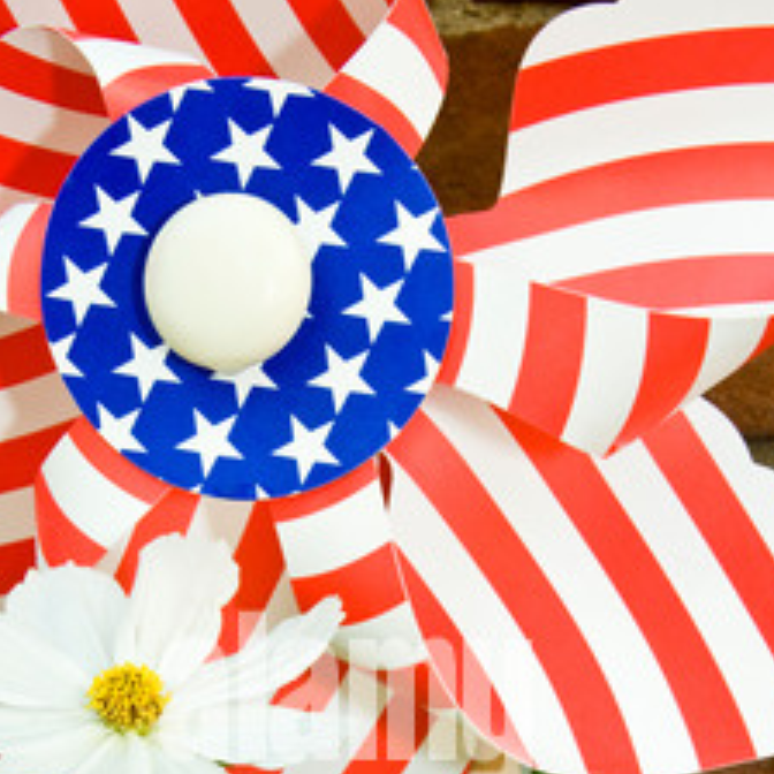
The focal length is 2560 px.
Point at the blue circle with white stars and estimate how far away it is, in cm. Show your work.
Position in the image: (336, 333)
Endpoints: (195, 84), (305, 488)
Span in the image = √((305 − 195)² + (488 − 84)²) = 419 px
Actual span ≈ 7.2 cm
Distance from the camera = focal length × actual span / span in the image = 2560 × 7.2 / 419 = 44.0 cm
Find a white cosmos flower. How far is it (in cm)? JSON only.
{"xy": [126, 692], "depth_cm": 39.6}
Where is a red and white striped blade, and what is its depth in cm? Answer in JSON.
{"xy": [364, 706], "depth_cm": 46.6}
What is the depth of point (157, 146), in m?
0.44
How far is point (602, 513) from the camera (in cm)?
46.3
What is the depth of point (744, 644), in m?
0.46
